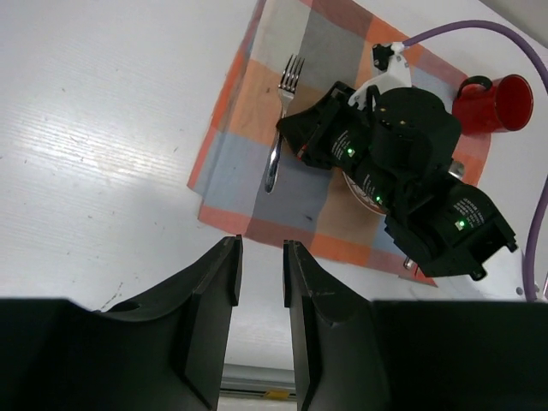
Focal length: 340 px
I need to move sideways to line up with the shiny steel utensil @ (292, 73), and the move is 3 centimetres to the right.
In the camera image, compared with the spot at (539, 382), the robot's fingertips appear higher.
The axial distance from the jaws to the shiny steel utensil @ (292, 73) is 37 centimetres.
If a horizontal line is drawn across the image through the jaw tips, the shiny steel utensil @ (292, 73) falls above it.
